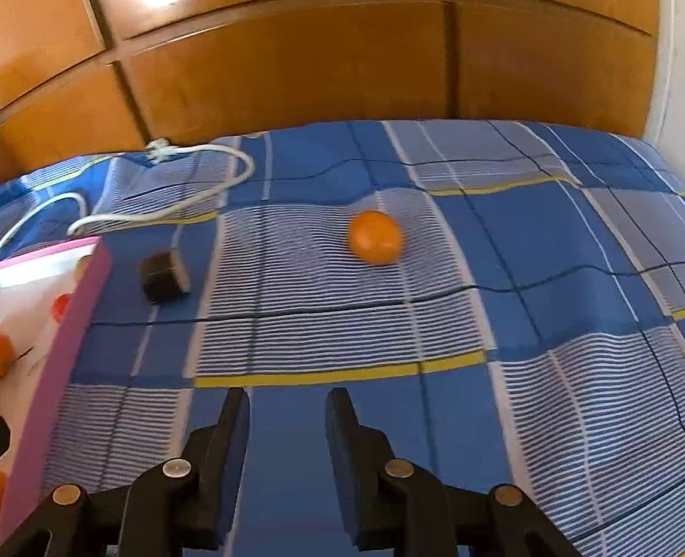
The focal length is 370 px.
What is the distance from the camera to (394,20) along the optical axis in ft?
1.099

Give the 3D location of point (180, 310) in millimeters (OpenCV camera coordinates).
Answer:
(-109, 21, 231)

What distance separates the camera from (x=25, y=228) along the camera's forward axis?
342 millimetres

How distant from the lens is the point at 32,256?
25.4 centimetres

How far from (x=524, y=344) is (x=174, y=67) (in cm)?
43.3

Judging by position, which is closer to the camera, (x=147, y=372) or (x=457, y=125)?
(x=147, y=372)

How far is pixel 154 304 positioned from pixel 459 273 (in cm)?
20.9

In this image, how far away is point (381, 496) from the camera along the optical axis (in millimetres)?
70

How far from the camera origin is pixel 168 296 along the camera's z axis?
227 mm

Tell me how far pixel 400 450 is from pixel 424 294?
3.84 inches

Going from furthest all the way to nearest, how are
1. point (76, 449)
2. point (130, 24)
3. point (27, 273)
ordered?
point (130, 24), point (27, 273), point (76, 449)

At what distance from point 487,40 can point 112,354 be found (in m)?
0.497

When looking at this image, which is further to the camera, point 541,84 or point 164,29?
point 541,84

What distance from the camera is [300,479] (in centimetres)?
15.0

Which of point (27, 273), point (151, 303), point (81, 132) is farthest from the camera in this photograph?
point (81, 132)

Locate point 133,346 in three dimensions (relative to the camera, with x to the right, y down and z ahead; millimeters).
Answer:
(-136, 44, 211)

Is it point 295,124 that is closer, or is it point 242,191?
point 242,191

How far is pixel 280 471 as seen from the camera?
0.504ft

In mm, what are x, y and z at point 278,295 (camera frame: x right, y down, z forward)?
(-41, 11, 234)

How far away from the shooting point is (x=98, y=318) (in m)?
0.229

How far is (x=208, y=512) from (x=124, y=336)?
0.652ft

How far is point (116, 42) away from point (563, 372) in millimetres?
519

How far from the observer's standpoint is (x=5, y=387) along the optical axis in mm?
180
